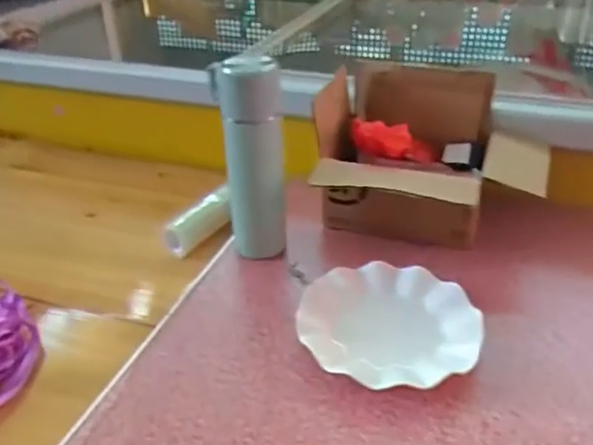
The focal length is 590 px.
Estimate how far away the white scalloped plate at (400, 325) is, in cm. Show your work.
Edge pixels: (296, 325), (483, 325)
Actual size ≈ 19.8 cm
Apparent size = 483 - 296 = 187 px
Distance from the camera = focal length · actual size / apparent size = 590 · 19.8 / 187 = 62.5 cm
